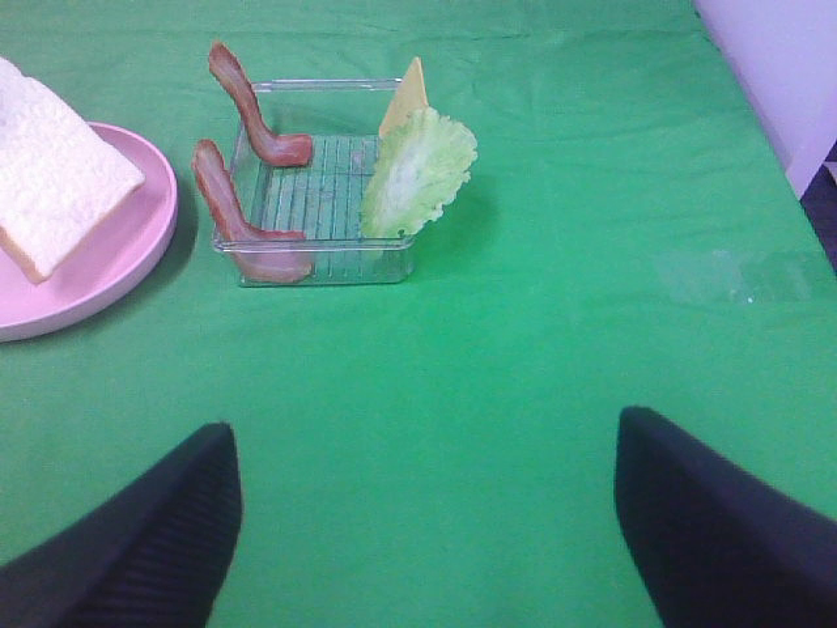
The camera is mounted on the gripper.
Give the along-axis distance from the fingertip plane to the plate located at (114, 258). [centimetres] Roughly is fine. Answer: 34 centimetres
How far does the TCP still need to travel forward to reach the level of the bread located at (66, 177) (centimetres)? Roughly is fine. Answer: 37 centimetres
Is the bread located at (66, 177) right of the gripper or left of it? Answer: left
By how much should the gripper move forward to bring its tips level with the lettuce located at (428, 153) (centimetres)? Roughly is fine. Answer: 35 centimetres
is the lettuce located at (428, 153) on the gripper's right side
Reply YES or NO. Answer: YES
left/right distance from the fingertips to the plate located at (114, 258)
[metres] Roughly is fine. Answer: left: 0.21 metres
